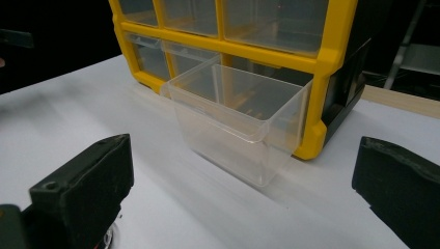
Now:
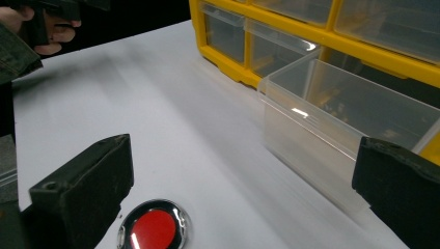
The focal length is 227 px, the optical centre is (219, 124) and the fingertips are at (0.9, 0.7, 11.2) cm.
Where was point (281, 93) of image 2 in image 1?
[184, 95]
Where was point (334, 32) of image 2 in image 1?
[225, 40]
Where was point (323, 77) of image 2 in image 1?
[232, 80]
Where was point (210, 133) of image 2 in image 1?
[141, 147]
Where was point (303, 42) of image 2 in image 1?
[207, 52]
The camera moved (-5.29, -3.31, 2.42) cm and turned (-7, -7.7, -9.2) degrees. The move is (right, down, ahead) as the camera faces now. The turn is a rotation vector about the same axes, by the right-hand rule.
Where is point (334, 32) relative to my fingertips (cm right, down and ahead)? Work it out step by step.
In image 1: (225, 40)
Lens distortion: small
With the camera's turn undone = (225, 40) rotated by (7, 7.7, 9.2) degrees = (274, 10)
Disparity in x = 274 - 334 = -60 px
Pixels from centre = 274 - 219 = 55 px
Depth = (focal length * move right - pixels from centre * move ahead) / disparity = (227 * (-5.29) - 55 * 2.42) / (-60) = (-1200.83 - 133.1) / (-60) = -1333.93 / (-60) = 22.2 cm
Right of the camera ≈ 11.4 cm
Down from the camera ≈ -9.1 cm
From the fingertips = (right, down, depth) - fingertips = (11.4, -9.1, 22.2) - (0.9, 0.7, 11.2) = (10.5, -9.8, 11.0) cm
Would the fingertips close on that exact spot? no
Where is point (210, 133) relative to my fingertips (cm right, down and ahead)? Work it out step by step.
In image 1: (141, 147)
Lens distortion: small
With the camera's turn undone = (141, 147) rotated by (7, 7.7, 9.2) degrees = (173, 109)
Disparity in x = 173 - 210 = -37 px
Pixels from centre = 173 - 219 = -46 px
Depth = (focal length * move right - pixels from centre * move ahead) / disparity = (227 * (-5.29) - (-46) * 2.42) / (-37) = (-1200.83 - (-111.32)) / (-37) = -1089.51 / (-37) = 29.4 cm
Right of the camera = (x - centre x) * depth / focal length = (210 - 219) * 29.4 / 227 = -1.2 cm
Down from the camera = (y - centre y) * depth / focal length = (133 - 124) * 29.4 / 227 = 1.2 cm
From the fingertips = (right, down, depth) - fingertips = (-1.2, 1.2, 29.4) - (0.9, 0.7, 11.2) = (-2.1, 0.5, 18.2) cm
Would the fingertips close on that exact spot? no
